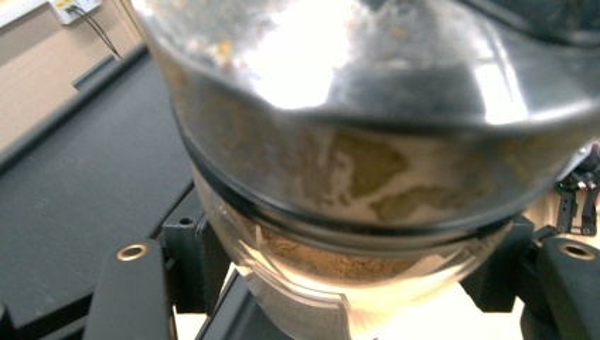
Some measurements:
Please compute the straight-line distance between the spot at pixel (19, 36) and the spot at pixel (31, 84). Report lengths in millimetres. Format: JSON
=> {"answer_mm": 171}
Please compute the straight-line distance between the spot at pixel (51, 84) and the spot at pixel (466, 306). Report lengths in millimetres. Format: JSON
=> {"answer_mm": 1582}
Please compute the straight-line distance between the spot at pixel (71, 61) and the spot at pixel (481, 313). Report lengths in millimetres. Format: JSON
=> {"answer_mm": 1612}
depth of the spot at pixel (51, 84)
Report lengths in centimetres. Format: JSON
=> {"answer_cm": 124.2}
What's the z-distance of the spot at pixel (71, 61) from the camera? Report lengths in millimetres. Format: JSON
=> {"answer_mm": 1275}
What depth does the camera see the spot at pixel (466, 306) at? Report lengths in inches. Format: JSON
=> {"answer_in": 13.4}
